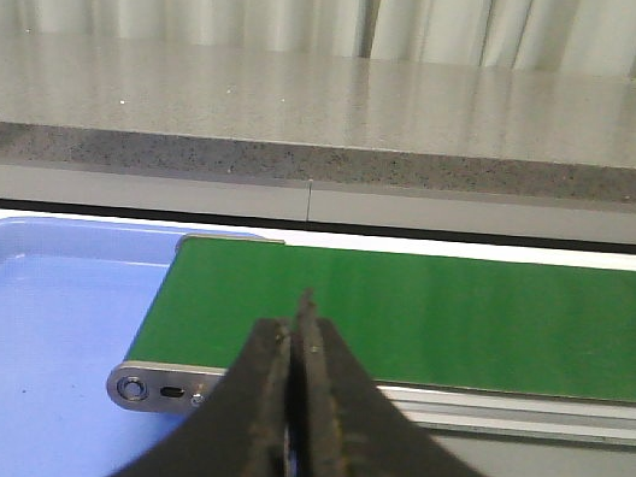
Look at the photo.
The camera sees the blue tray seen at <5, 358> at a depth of 39 cm.
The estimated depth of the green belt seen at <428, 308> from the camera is 37 cm.
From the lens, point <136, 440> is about 34 cm away.
